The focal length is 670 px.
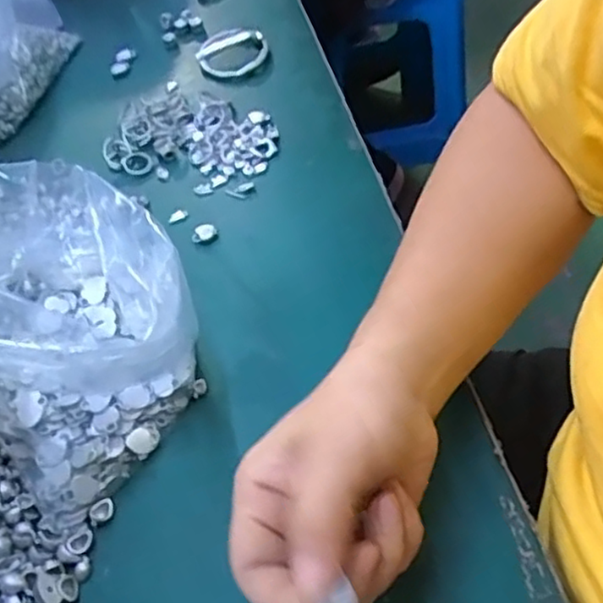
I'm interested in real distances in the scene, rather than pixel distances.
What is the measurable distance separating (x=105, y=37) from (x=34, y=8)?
59 mm

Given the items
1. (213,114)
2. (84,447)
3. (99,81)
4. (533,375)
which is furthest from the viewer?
(99,81)

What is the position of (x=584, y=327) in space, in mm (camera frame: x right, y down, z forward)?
(115, 11, 266)

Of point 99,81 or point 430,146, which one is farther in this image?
point 430,146

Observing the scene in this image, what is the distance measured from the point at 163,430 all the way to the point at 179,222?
0.16 m

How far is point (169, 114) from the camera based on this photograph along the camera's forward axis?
1.742 feet

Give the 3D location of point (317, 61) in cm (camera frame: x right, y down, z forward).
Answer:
(1.4, -19.0, 56.2)

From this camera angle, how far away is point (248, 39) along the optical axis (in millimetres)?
576

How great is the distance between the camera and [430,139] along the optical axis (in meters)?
1.29

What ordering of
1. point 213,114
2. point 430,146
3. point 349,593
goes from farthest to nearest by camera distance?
point 430,146 > point 213,114 > point 349,593

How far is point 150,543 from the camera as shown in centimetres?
32.8

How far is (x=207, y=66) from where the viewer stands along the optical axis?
57.0 cm

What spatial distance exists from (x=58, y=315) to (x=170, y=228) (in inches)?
4.33

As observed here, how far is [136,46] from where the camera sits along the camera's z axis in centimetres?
59.5

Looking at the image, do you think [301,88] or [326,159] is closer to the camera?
[326,159]

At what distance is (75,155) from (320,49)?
0.722 feet

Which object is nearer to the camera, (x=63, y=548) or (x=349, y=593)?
(x=349, y=593)

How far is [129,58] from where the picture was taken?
59.1cm

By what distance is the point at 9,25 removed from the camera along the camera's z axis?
55.4 cm

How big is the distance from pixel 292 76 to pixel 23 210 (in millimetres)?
228

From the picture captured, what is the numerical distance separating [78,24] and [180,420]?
0.42 m

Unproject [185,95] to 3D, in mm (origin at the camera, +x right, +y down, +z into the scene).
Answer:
(-88, -156, 545)

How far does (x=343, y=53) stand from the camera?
51.72 inches
